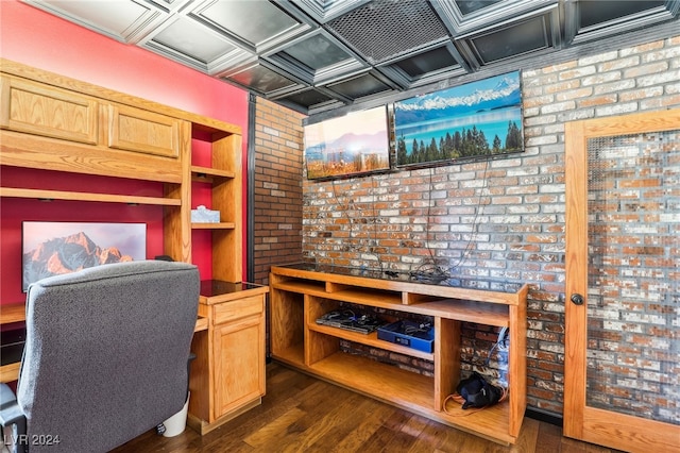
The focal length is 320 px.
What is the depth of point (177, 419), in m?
2.137
